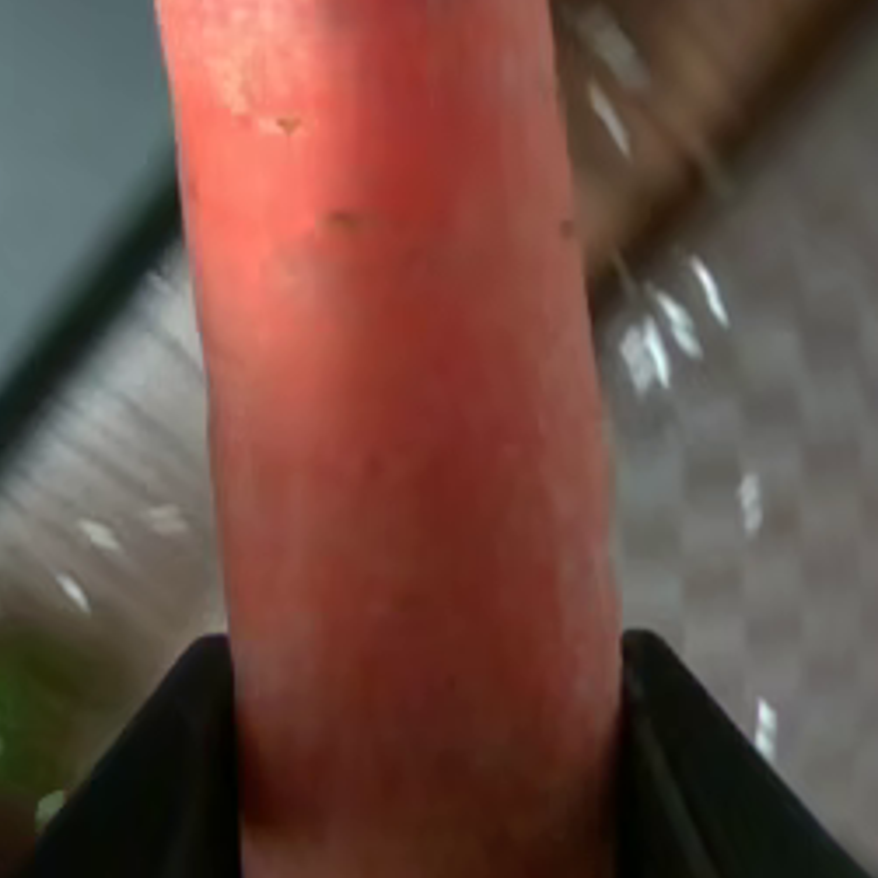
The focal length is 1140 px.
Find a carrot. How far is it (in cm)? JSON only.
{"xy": [407, 435], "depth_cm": 7.4}
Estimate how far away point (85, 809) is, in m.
0.064
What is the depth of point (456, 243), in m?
0.075
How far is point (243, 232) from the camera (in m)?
0.077
